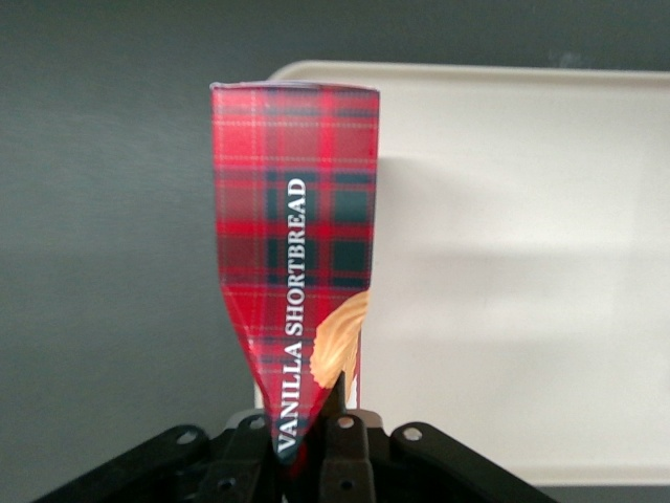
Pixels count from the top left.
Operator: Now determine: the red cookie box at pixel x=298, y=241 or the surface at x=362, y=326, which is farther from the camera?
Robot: the surface at x=362, y=326
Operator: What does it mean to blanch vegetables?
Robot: Boil them briefly, then cool them in ice water.
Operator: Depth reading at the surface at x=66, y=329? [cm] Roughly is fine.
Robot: 27cm
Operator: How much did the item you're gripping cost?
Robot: I can't tell from the photo.
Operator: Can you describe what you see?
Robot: My black gripper is holding a red tartan package of vanilla shortbread, with a white tray on a dark grey surface behind it.
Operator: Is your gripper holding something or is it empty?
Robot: It's holding something.
